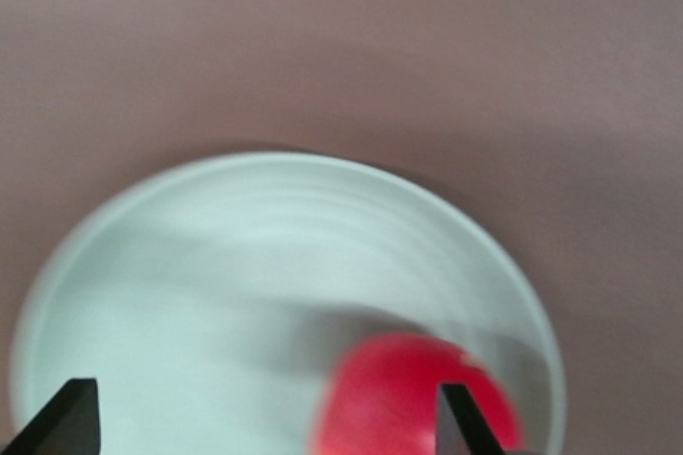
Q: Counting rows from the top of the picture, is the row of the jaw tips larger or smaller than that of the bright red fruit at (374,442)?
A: Smaller.
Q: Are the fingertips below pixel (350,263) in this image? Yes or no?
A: Yes.
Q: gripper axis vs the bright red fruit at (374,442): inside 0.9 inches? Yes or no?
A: No.
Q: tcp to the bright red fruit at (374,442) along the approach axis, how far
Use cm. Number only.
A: 3.7
